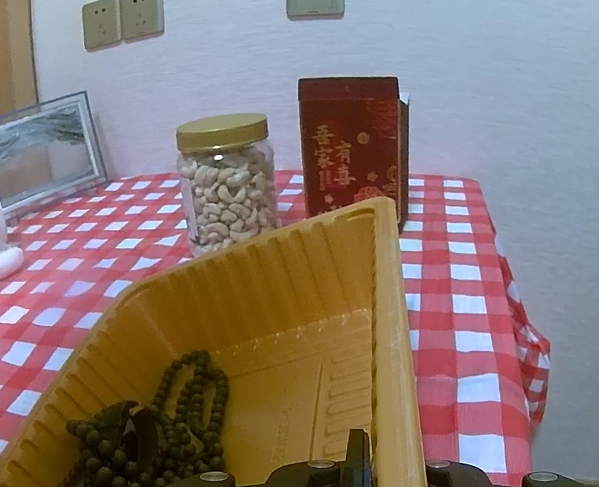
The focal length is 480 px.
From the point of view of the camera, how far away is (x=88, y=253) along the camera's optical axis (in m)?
0.55

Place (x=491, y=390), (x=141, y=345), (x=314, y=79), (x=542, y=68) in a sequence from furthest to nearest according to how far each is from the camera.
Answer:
1. (x=542, y=68)
2. (x=314, y=79)
3. (x=141, y=345)
4. (x=491, y=390)

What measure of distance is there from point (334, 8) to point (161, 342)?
539 mm

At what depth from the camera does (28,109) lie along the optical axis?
0.71m

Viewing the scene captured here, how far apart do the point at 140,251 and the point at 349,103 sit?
281mm

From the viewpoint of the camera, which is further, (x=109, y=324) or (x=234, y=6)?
(x=234, y=6)

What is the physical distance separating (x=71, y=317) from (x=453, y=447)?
1.167ft

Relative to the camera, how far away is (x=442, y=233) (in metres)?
0.51

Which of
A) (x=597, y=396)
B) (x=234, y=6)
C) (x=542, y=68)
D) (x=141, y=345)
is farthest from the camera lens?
(x=597, y=396)

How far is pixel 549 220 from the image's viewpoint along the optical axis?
686 millimetres

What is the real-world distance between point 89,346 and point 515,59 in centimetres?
63.7

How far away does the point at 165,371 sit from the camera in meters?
0.32

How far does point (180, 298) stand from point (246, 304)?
0.06 m

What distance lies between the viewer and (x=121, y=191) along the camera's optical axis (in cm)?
76.7

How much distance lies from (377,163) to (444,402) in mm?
277

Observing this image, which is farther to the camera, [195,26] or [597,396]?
[597,396]

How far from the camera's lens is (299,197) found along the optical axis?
64.9 cm

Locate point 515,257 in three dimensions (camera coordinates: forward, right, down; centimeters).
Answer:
(72.5, 34.2, 1.5)

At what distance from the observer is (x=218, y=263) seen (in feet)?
1.04

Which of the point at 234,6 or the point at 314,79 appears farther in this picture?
the point at 234,6

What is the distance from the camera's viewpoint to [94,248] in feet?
1.86

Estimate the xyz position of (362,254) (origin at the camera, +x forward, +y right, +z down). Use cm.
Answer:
(28.3, 3.6, 0.6)

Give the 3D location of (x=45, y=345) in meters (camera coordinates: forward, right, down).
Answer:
(0.385, -0.229, 0.079)
